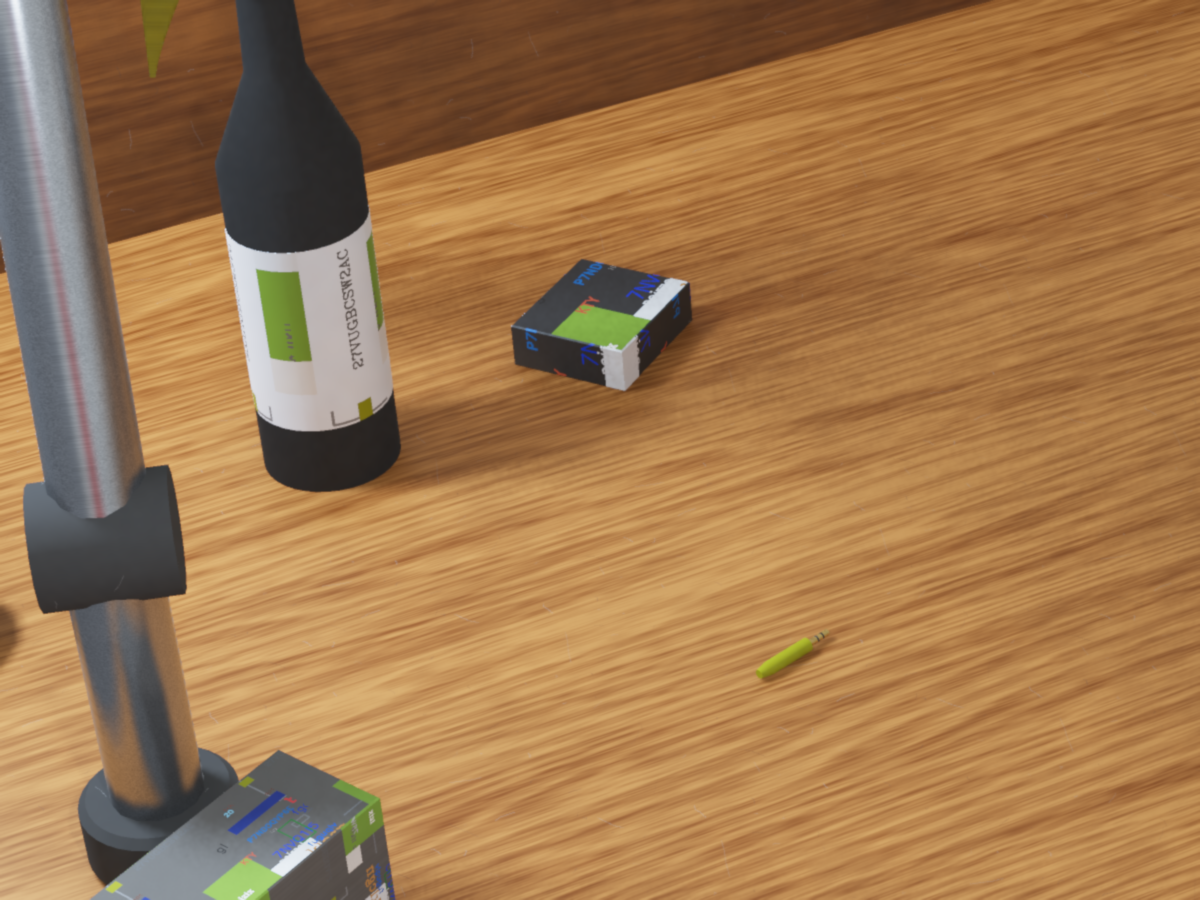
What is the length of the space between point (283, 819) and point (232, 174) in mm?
388

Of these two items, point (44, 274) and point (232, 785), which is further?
point (232, 785)

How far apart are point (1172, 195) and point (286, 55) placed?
597 millimetres

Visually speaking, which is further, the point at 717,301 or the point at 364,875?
the point at 717,301

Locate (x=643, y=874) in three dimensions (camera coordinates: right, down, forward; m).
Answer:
(0.020, 0.192, 1.367)

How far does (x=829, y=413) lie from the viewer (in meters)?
1.67

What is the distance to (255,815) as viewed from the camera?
1.31 metres

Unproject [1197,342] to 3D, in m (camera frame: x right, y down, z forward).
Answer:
(0.335, -0.060, 1.699)

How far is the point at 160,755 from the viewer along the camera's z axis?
1.35 m

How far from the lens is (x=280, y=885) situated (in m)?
1.27

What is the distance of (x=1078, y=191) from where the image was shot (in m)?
1.85

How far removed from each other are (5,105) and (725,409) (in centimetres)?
56.6

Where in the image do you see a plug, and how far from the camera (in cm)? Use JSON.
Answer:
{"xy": [789, 655], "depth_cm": 148.1}

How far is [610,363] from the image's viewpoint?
1.70 metres

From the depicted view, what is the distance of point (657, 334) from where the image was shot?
1721 mm

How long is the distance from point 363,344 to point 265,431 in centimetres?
8.0

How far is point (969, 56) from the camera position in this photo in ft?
6.59

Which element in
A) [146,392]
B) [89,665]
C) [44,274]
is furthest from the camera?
[146,392]
